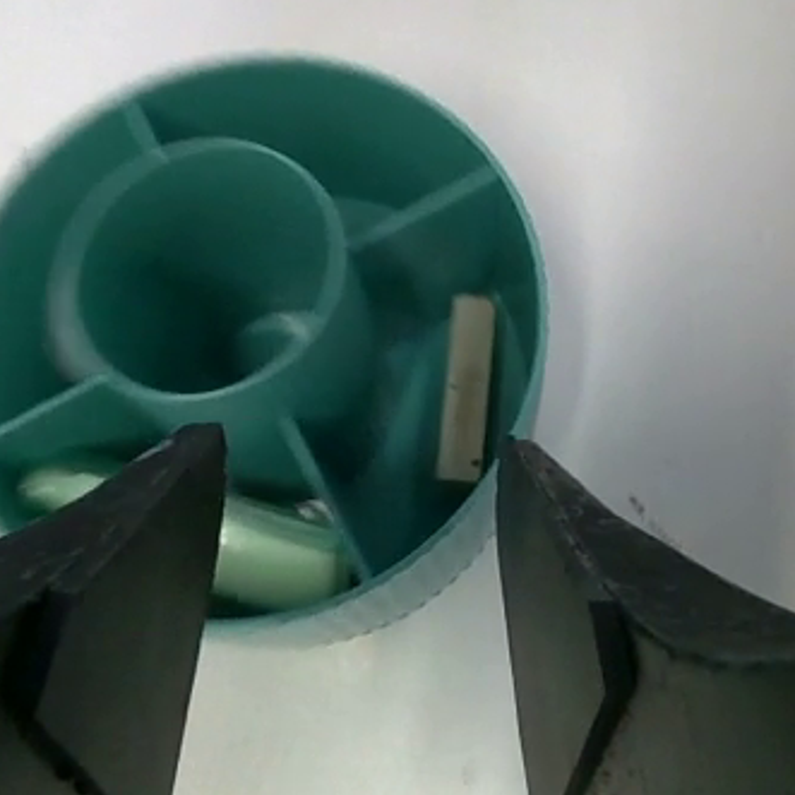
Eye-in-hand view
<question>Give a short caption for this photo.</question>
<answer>Gripper above a divided round container</answer>
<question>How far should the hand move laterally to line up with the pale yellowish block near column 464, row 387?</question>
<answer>Right: 0.026 m</answer>
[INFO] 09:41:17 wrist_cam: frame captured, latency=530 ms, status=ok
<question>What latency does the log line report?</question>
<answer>530 ms</answer>
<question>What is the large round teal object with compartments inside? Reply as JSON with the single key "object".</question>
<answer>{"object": "desk organizer"}</answer>
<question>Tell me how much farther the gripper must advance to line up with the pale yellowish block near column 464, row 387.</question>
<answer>0.079 m</answer>
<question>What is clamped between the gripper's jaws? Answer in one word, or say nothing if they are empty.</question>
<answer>Nothing</answer>
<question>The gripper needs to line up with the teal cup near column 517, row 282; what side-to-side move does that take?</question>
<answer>Right: 0.037 m</answer>
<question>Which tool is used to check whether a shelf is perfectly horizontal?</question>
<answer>A spirit level</answer>
